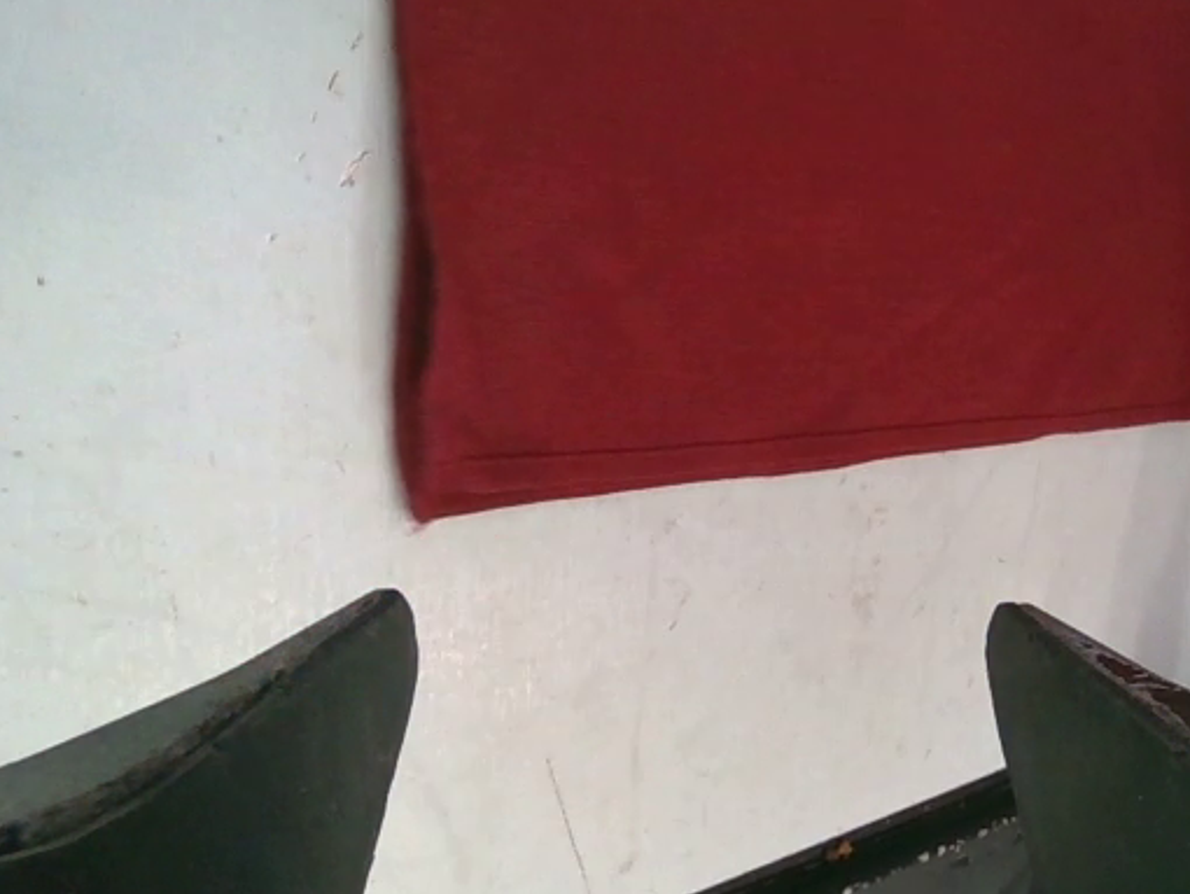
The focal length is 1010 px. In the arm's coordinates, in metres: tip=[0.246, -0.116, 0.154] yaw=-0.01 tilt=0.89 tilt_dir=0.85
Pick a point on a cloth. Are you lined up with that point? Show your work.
Cloth: pixel (841, 187)
Where the gripper would land if lowered vertically: (341, 461)
Error right in the picture ≈ 0.179 m
Error up in the picture ≈ 0.073 m
Picture right, in the arm's axes = (cos(yaw), sin(yaw)) = (cos(-0.01), sin(-0.01)) = (1.000, -0.010)
Picture up, in the arm's axes = (-sin(yaw), cos(yaw)) = (0.010, 1.000)
Move = error right × picture right + error up × picture up = 0.179 × (1.000, -0.010) + 0.073 × (0.010, 1.000) = (0.180, 0.071) m
Goal = tip + move = (0.246, -0.116) + (0.180, 0.071) = (0.426, -0.045) m
Length of the move = √(0.180² + 0.071²) = 0.193 m
Lined up (within 0.02 m)? 0.193 ≥ 0.02, so no
